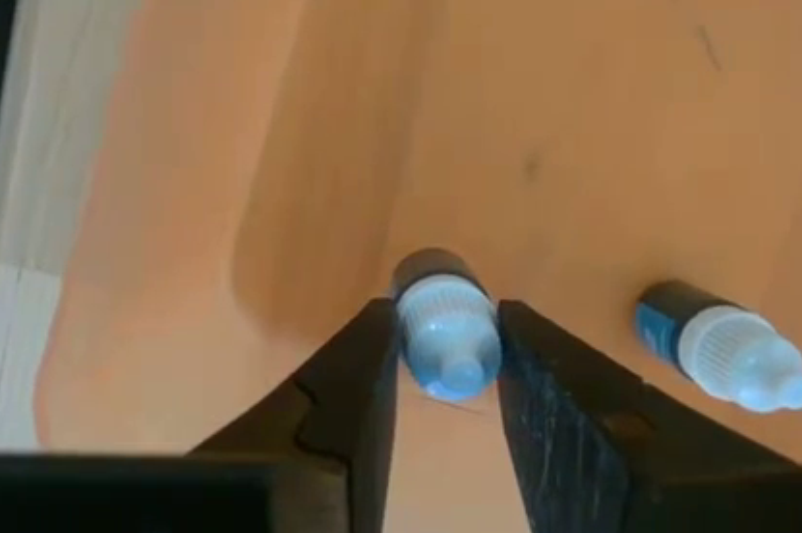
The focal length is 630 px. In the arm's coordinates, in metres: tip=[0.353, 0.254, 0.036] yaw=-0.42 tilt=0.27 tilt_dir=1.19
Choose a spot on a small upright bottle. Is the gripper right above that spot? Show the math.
Small upright bottle: pixel (445, 335)
Going straight down, the gripper lands at: (449, 340)
Offset right in the image ≈ -0.002 m
Offset up in the image ≈ 0.004 m
Image right, in the arm's axes = (cos(yaw), sin(yaw)) = (cos(-0.42), sin(-0.42)) = (0.913, -0.408)
Image up, in the arm's axes = (-sin(yaw), cos(yaw)) = (0.408, 0.913)
Move = offset right × image right + offset up × image up = -0.002 × (0.913, -0.408) + 0.004 × (0.408, 0.913) = (0.000, 0.004) m
New position = tip + move = (0.353, 0.254) + (0.000, 0.004) = (0.353, 0.258) m
Length of the move = √(0.000² + 0.004²) = 0.004 m
Lined up (within 0.02 m)? 0.004 < 0.02, so yes
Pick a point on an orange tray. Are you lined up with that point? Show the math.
Orange tray: pixel (582, 99)
Going straight down, the gripper lands at: (449, 340)
Offset right in the image ≈ 0.034 m
Offset up in the image ≈ 0.047 m
Image right, in the arm's axes = (cos(yaw), sin(yaw)) = (cos(-0.42), sin(-0.42)) = (0.913, -0.408)
Image up, in the arm's axes = (-sin(yaw), cos(yaw)) = (0.408, 0.913)
Move = offset right × image right + offset up × image up = 0.034 × (0.913, -0.408) + 0.047 × (0.408, 0.913) = (0.050, 0.029) m
New position = tip + move = (0.353, 0.254) + (0.050, 0.029) = (0.403, 0.283) m
Length of the move = √(0.050² + 0.029²) = 0.058 m
Lined up (within 0.02 m)? 0.058 ≥ 0.02, so no
